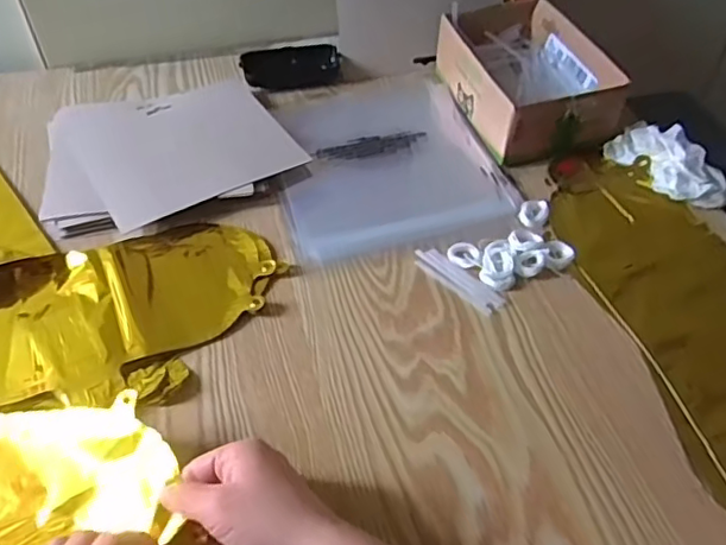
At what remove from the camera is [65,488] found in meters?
0.427

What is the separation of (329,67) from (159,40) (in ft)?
0.888

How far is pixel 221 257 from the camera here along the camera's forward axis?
0.577 metres

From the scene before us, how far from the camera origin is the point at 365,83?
785 mm

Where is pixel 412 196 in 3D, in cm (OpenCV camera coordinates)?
(4.8, -7.3, 64.9)

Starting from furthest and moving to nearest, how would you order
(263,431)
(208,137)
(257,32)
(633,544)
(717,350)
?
(257,32) → (208,137) → (717,350) → (263,431) → (633,544)

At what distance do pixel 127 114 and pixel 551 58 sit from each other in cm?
46.5

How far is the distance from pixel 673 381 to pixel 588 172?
23.4 cm

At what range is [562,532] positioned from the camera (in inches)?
17.14

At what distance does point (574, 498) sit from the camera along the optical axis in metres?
0.450

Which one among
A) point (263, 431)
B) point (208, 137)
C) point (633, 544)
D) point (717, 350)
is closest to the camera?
point (633, 544)

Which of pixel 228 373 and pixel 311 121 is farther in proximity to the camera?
pixel 311 121

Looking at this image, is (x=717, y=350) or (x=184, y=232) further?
(x=184, y=232)

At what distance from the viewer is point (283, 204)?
25.02 inches

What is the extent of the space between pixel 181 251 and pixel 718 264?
46.7 centimetres

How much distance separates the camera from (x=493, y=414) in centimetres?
49.0

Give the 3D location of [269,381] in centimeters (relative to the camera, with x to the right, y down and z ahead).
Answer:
(-7.1, 8.2, 50.5)

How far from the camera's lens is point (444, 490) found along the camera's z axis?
450 millimetres

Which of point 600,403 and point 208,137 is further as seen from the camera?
point 208,137

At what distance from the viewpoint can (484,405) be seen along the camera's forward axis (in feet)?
1.624

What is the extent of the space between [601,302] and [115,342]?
0.391 metres

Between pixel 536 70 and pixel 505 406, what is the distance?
1.351 feet

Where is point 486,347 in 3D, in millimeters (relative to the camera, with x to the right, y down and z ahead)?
(96, 58, 529)
